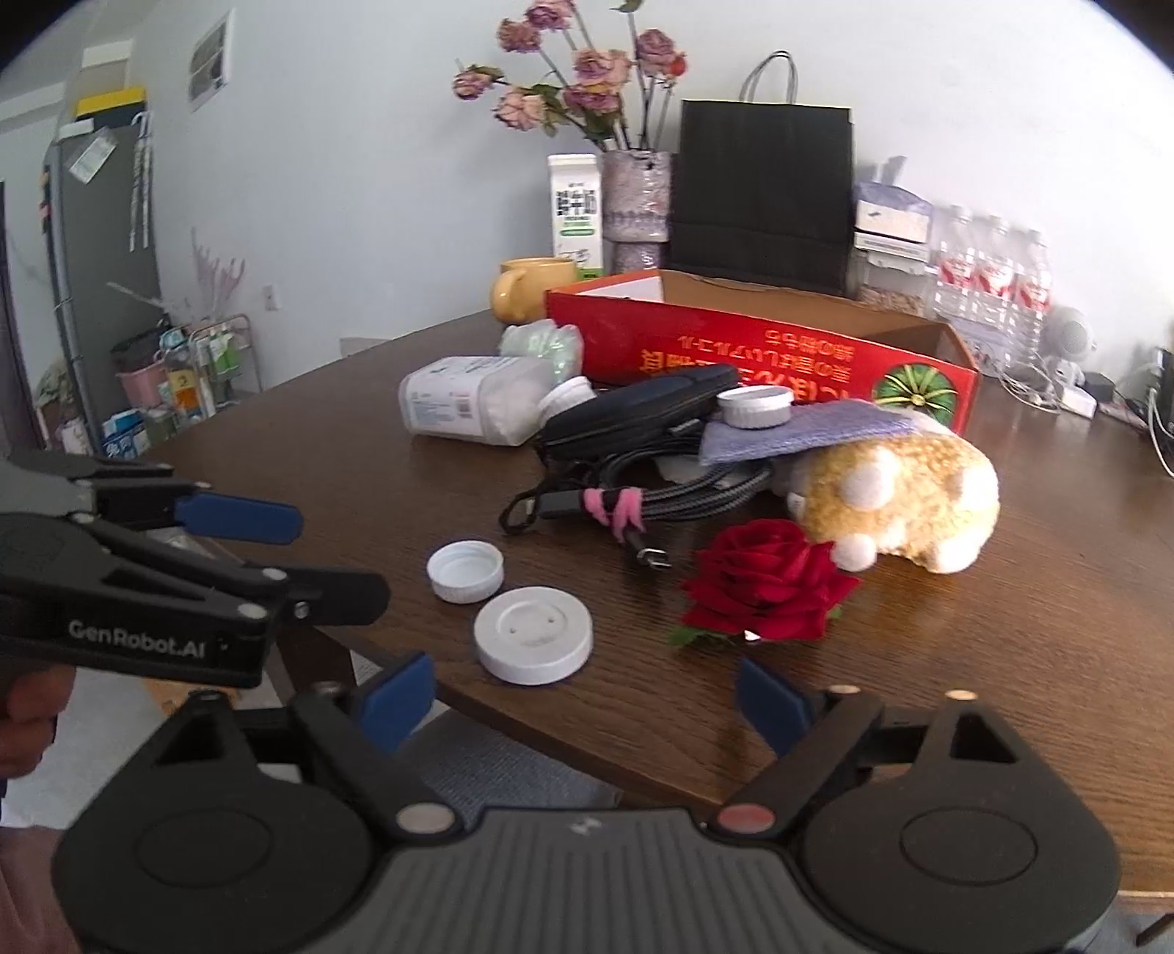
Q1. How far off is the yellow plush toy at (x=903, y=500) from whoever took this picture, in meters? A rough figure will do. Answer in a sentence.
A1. Seen from the camera, the yellow plush toy at (x=903, y=500) lies at a depth of 0.20 m.

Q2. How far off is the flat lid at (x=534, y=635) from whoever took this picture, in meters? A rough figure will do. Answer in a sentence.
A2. Seen from the camera, the flat lid at (x=534, y=635) lies at a depth of 0.18 m.

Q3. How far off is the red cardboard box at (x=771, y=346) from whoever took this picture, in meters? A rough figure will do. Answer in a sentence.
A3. Seen from the camera, the red cardboard box at (x=771, y=346) lies at a depth of 0.33 m.

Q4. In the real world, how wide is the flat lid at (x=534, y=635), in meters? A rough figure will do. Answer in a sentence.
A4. Side to side, the width of the flat lid at (x=534, y=635) is about 0.04 m.

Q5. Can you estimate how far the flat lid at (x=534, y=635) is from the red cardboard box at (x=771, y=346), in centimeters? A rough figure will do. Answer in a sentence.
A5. The direct distance between the red cardboard box at (x=771, y=346) and the flat lid at (x=534, y=635) works out to 26 cm.

